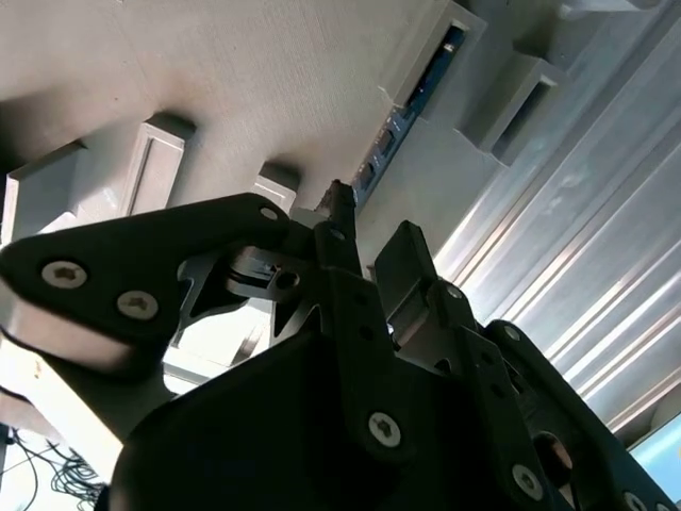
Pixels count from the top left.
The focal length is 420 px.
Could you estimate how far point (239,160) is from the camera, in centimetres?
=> 17.7 centimetres
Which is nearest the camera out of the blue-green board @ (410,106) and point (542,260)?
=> the blue-green board @ (410,106)
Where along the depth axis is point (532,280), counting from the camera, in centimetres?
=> 21.7 centimetres
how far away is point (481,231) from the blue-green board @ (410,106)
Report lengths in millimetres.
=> 81 millimetres
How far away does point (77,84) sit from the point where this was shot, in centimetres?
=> 16.1 centimetres
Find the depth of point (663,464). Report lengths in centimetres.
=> 24.3 centimetres
